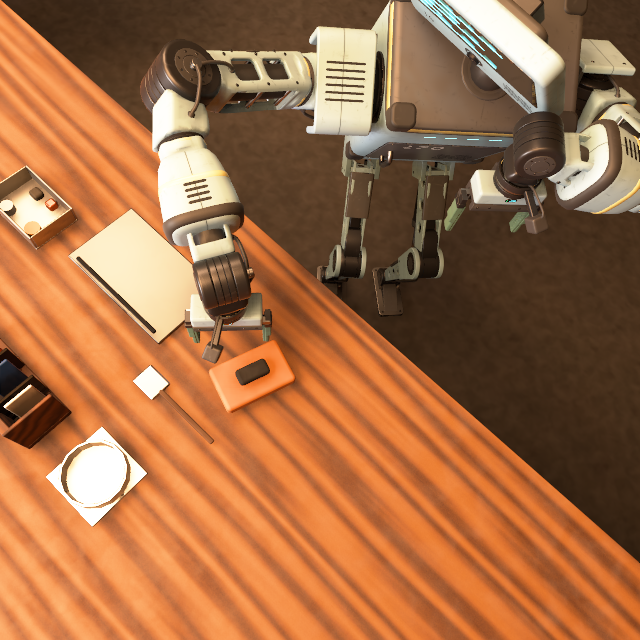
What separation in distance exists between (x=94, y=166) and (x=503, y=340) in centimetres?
153.6

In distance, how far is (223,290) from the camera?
0.79m

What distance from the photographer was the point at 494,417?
202.7cm

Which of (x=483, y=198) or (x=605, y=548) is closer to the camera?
(x=483, y=198)

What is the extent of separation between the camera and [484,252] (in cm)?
227.9

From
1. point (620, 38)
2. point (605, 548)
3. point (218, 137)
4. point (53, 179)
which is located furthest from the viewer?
point (620, 38)

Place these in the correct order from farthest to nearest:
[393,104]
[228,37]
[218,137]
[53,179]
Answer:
[228,37], [218,137], [53,179], [393,104]

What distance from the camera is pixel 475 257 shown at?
2.27 m

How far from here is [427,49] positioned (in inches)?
38.48

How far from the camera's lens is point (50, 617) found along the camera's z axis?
90.5cm

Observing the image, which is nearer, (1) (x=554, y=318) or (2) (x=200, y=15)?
(1) (x=554, y=318)

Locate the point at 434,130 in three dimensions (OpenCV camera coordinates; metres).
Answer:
(0.202, -0.334, 1.016)

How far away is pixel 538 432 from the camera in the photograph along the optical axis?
2.03m

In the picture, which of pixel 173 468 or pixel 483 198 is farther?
pixel 173 468

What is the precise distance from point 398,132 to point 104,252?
61.1 cm

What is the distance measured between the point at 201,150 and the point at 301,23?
6.986ft

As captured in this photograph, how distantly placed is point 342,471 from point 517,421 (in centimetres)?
118.8

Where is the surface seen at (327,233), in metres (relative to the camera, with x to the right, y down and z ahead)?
(0.029, -0.334, 2.224)

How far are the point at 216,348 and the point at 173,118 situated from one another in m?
0.33

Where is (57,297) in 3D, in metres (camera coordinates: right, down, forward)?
(-0.501, -0.043, 1.101)

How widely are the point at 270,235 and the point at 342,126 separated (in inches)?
46.76

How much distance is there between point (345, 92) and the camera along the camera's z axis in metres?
1.00

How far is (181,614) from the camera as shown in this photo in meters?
0.93
